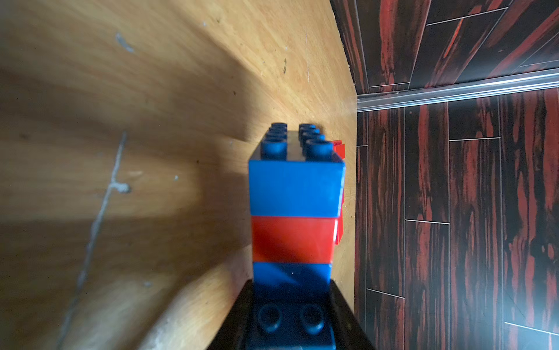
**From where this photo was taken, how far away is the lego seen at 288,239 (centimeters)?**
roughly 7.5cm

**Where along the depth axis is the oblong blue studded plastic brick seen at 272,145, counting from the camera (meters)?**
roughly 0.068m

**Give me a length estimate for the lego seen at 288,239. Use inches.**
roughly 1.2in

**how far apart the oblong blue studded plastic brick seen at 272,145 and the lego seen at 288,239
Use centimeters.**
roughly 3.4cm

